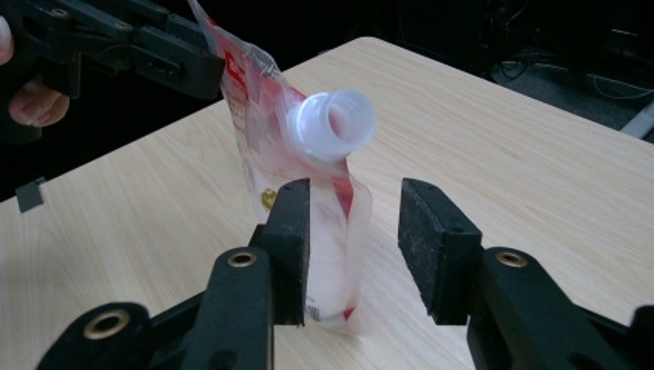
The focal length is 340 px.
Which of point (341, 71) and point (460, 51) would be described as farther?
point (460, 51)

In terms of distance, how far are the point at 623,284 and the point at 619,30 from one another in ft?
6.269

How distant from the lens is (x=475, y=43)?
56.24 inches

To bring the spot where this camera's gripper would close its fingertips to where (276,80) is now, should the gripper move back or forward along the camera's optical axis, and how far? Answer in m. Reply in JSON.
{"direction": "forward", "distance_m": 0.033}

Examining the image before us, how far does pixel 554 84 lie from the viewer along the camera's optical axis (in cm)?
149.7

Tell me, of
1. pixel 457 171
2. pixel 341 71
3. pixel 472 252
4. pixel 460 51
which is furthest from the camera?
pixel 460 51

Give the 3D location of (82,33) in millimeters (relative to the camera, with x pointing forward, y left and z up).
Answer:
(146, 107, 67)

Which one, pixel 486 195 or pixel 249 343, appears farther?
pixel 486 195

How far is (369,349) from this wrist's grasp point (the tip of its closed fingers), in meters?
0.165

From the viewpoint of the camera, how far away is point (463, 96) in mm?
432

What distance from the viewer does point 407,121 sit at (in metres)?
0.406

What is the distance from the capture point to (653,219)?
287mm

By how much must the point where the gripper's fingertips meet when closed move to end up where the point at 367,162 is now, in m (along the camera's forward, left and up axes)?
(0.249, -0.036, 0.030)

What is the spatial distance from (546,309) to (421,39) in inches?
62.02

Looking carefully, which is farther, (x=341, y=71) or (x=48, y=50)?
(x=341, y=71)

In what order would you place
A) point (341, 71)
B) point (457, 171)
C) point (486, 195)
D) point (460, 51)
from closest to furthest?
point (486, 195)
point (457, 171)
point (341, 71)
point (460, 51)

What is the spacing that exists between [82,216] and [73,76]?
0.228 m

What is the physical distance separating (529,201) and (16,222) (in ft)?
1.673

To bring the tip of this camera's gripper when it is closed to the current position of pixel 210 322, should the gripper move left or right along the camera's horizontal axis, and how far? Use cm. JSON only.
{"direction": "left", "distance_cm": 2.7}

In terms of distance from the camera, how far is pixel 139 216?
335mm

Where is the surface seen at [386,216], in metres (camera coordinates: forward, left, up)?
(0.311, -0.055, -0.030)

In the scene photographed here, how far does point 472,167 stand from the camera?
345 mm

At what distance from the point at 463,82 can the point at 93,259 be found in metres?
0.475

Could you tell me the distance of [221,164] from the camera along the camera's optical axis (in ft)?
1.243

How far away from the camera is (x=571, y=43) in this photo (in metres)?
1.450

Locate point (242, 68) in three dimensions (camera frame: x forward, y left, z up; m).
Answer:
(0.159, 0.040, 0.055)

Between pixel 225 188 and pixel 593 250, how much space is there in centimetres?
33.7
